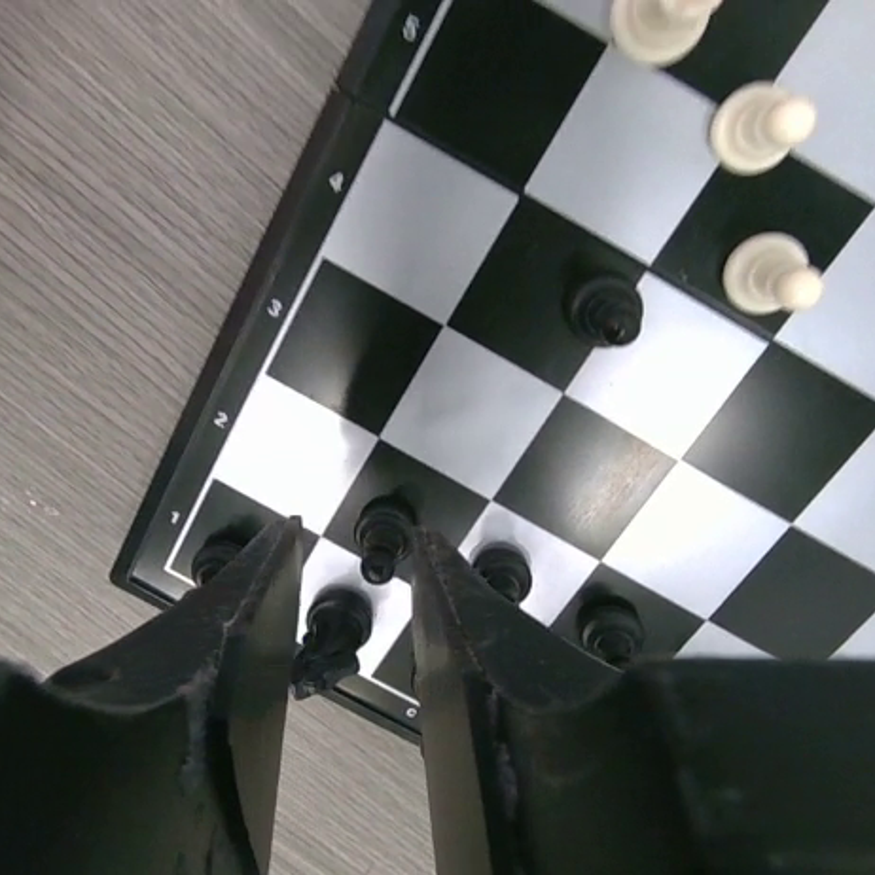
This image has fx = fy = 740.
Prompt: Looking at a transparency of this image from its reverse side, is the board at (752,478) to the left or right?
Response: left

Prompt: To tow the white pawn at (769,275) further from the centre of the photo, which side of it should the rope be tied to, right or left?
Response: right

